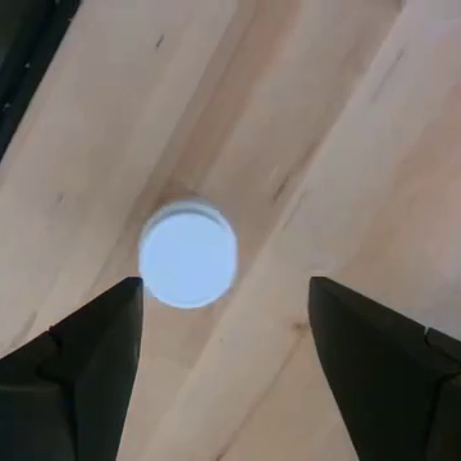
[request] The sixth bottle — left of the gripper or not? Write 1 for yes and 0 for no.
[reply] 1
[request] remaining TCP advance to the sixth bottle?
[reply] 3.9 cm
